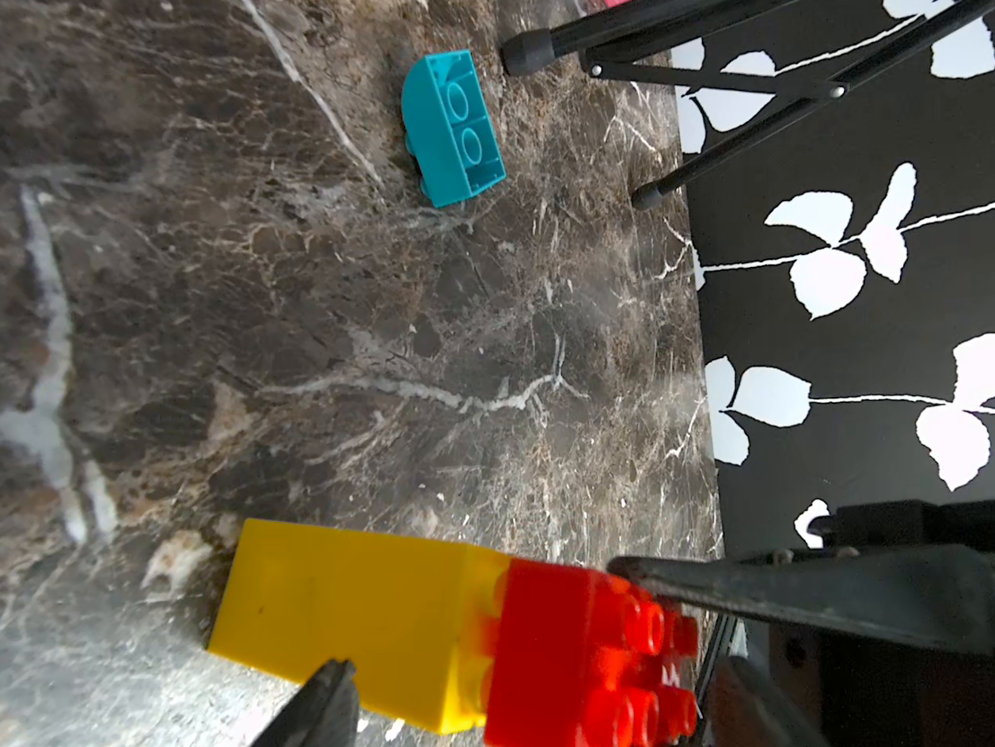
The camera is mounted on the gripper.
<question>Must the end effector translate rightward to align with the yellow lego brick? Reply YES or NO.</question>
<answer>NO.</answer>
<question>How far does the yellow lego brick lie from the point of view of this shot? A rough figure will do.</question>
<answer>~11cm.</answer>
